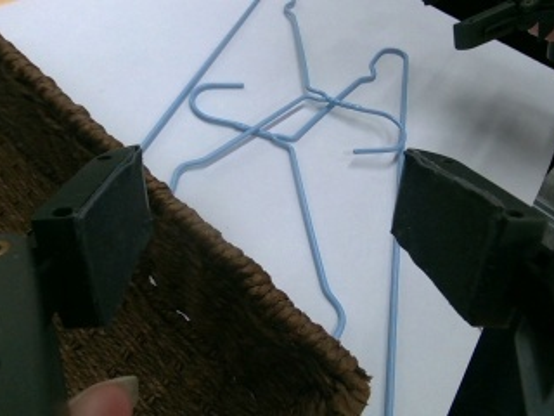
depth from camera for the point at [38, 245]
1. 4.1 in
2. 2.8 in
2

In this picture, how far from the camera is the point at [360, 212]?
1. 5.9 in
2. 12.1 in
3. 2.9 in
2

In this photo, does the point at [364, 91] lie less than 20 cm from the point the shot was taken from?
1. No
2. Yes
1

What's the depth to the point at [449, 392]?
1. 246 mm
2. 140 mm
1

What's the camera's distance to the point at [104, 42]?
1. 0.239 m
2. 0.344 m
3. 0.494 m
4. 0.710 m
2

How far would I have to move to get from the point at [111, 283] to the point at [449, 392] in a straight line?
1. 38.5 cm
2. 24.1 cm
2

